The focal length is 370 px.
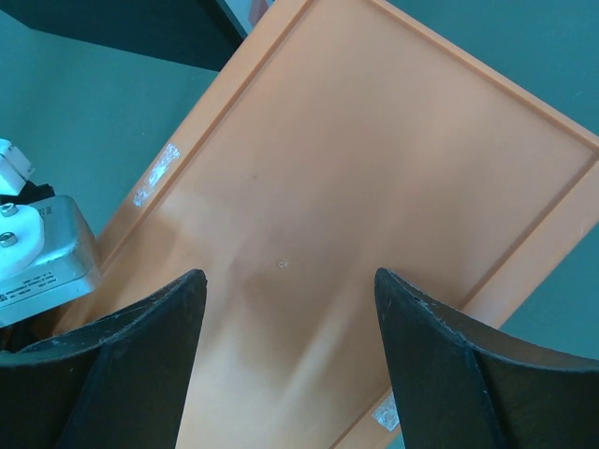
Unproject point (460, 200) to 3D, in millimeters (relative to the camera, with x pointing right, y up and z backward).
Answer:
(65, 11, -147)

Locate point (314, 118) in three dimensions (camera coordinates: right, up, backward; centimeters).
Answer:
(0.6, 4.8, -16.3)

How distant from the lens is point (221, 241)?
6.70 inches

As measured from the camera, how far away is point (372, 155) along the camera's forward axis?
15.6 centimetres

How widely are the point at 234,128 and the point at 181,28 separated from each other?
0.492 feet

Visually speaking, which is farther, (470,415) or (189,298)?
(189,298)

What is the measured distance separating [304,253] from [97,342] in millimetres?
97

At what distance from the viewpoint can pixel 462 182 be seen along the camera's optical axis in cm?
14.7

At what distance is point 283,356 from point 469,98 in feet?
0.440

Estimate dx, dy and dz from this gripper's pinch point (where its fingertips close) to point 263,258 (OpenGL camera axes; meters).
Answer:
(-0.012, 0.006, -0.016)

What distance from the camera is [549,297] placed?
26.1 centimetres

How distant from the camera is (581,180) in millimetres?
136

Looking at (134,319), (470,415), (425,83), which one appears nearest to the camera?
(470,415)

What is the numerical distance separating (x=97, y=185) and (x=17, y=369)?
35.7 cm

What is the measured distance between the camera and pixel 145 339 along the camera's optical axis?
8.7 cm

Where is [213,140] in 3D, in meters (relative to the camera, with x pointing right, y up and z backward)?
(-0.040, 0.041, -0.173)

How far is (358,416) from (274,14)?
0.586 ft

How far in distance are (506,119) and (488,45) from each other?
0.179 m

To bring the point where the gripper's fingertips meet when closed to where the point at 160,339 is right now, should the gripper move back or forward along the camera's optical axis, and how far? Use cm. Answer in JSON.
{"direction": "back", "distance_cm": 5.2}

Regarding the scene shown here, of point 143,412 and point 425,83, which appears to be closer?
point 143,412

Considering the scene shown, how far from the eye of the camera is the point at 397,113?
155 mm

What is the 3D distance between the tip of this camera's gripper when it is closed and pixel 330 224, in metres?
0.029

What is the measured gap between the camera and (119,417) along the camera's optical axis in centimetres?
7.5

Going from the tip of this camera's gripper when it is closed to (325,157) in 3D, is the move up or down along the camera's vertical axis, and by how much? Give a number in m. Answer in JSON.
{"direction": "up", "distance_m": 0.051}

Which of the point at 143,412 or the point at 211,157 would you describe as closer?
the point at 143,412

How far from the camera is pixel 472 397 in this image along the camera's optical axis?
69 mm

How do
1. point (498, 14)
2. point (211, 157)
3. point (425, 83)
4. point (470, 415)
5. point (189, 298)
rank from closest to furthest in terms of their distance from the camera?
point (470, 415) < point (189, 298) < point (425, 83) < point (211, 157) < point (498, 14)
